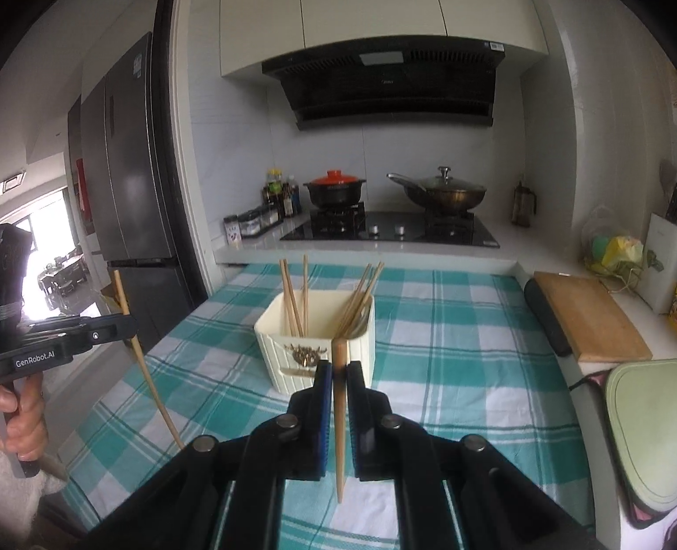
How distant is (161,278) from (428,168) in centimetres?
133.4

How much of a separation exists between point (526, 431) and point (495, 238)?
727mm

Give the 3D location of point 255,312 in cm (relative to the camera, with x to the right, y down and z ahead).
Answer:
(-20.7, 9.1, 64.8)

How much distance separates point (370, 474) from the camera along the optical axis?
0.063m

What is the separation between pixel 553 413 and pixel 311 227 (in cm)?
97.6

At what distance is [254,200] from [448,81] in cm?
101.3

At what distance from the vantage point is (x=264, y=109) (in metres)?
1.174

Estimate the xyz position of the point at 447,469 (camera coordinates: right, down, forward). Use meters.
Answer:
(0.032, 0.056, 0.059)

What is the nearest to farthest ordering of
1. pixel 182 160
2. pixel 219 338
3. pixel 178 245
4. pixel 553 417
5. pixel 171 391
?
1. pixel 553 417
2. pixel 171 391
3. pixel 219 338
4. pixel 182 160
5. pixel 178 245

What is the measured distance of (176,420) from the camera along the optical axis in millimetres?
346

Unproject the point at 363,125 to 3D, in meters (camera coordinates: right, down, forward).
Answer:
(0.119, -0.720, 1.153)

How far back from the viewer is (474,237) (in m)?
0.841

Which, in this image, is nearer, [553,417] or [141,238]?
[553,417]

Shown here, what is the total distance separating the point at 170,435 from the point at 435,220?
97.8 cm

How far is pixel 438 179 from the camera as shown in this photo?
90.3cm

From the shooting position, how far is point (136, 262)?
3.610 feet

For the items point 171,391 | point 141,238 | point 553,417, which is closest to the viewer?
point 553,417

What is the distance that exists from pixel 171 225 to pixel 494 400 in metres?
1.117

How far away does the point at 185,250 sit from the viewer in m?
0.916

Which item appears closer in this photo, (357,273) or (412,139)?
(357,273)

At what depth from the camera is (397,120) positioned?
103.7cm

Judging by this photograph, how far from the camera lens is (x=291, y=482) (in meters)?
0.261

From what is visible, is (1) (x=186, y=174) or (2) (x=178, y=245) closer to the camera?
(1) (x=186, y=174)
